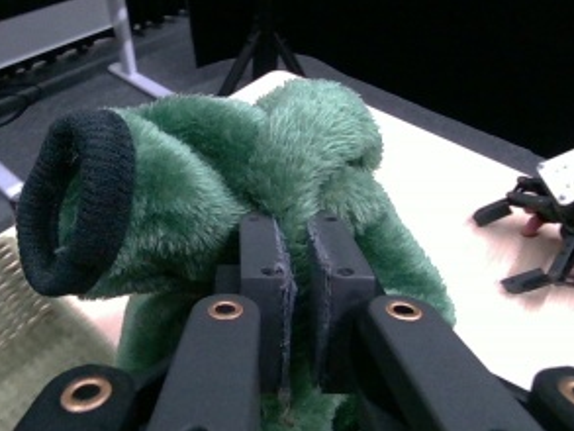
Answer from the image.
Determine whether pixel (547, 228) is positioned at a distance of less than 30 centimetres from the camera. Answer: No
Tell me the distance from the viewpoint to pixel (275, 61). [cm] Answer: Roughly 178.3 centimetres
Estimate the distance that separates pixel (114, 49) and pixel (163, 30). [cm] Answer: Roughly 34.4 centimetres
